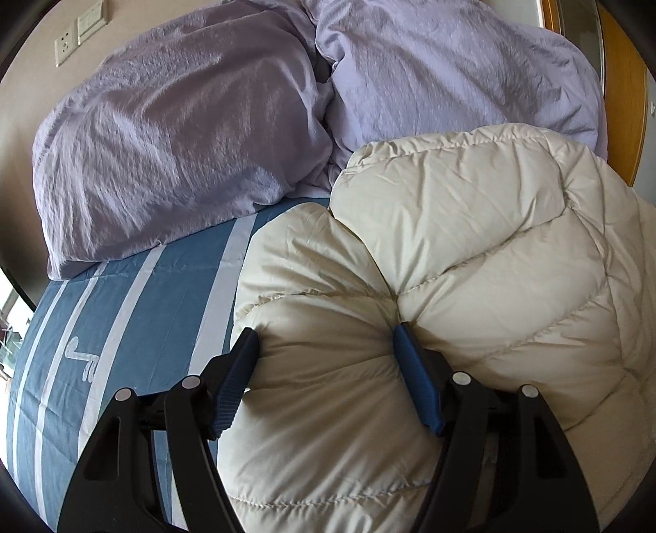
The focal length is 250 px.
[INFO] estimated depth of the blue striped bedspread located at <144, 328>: 8 inches
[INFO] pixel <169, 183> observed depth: 9 inches
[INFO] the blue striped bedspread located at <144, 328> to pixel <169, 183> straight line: 6 inches
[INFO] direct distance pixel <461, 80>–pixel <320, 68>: 7 inches
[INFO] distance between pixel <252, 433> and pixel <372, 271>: 3 inches
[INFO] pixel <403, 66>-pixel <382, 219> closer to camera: pixel <382, 219>
